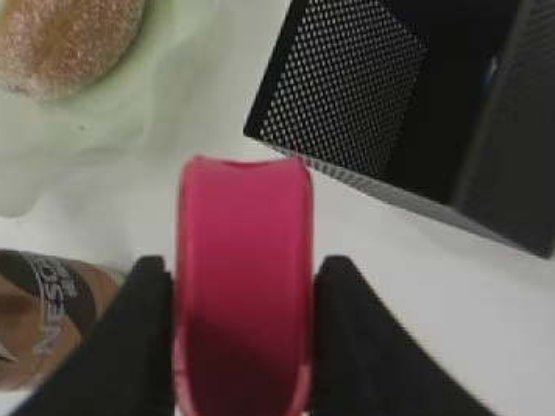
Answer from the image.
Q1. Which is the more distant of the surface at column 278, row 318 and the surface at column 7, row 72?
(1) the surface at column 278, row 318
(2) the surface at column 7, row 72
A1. 2

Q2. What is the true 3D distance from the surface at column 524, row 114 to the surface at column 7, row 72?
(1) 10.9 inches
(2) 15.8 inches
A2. 1

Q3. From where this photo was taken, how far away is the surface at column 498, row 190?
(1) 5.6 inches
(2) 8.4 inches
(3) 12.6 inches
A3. 2

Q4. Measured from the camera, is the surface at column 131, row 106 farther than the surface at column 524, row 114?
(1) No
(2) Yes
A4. 2

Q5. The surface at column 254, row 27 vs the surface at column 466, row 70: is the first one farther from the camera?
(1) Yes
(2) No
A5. 1

